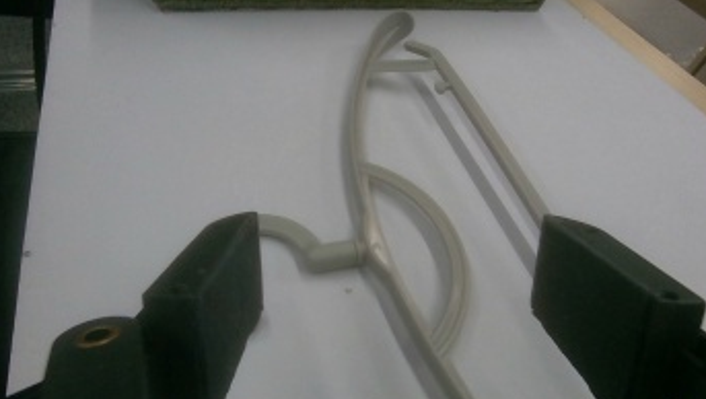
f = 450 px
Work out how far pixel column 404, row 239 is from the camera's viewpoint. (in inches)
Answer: 9.5 in
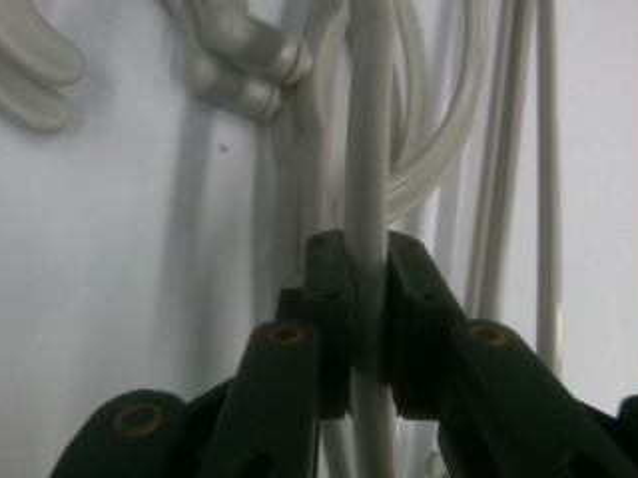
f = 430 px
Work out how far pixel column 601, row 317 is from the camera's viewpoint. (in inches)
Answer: 11.0 in
